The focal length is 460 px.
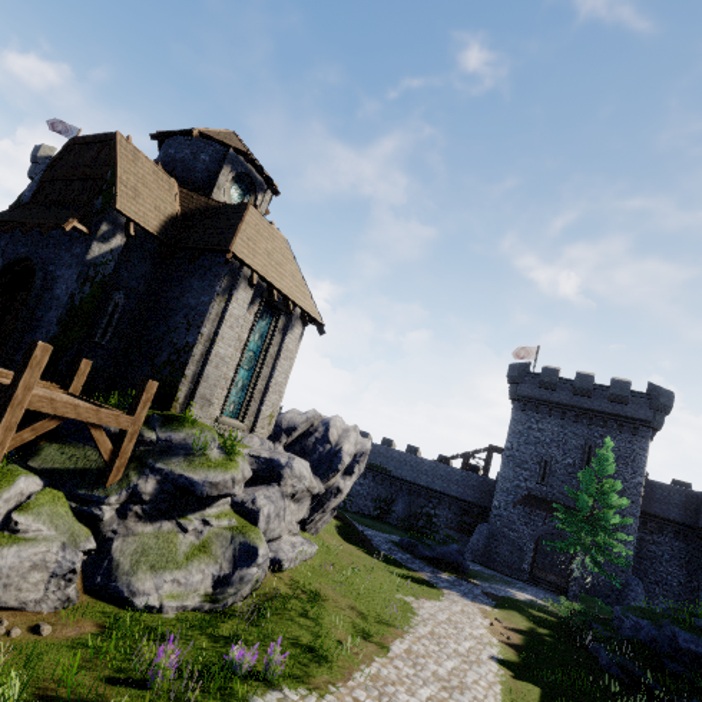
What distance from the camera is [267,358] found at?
18.4 m

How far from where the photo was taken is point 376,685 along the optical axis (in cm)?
1130

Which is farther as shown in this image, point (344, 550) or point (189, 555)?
point (344, 550)

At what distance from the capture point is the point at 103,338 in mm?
15049

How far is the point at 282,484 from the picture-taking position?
1614 cm

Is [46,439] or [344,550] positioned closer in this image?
[46,439]

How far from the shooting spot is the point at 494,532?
1546 inches

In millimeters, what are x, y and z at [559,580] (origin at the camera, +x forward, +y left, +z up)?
(39772, -16761, -18677)

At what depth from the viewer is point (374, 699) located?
10.6 metres

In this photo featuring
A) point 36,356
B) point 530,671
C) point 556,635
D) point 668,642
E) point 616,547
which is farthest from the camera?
point 616,547

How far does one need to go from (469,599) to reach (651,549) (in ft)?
72.1

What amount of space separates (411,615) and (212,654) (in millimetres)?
10560

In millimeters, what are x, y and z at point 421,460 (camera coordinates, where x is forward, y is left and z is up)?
(46461, -6748, -10733)

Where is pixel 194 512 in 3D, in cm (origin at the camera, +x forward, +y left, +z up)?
(1247, 435, -441)

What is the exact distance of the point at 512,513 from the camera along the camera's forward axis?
39284 mm

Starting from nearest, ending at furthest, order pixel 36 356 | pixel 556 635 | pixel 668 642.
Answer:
pixel 36 356, pixel 668 642, pixel 556 635

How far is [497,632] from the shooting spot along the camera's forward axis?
20.3 metres

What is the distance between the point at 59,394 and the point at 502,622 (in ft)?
68.6

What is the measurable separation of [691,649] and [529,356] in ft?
105

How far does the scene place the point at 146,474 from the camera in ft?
38.2

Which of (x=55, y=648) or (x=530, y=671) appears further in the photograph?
(x=530, y=671)

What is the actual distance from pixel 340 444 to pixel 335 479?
5.05 feet

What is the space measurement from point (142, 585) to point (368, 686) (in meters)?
5.78
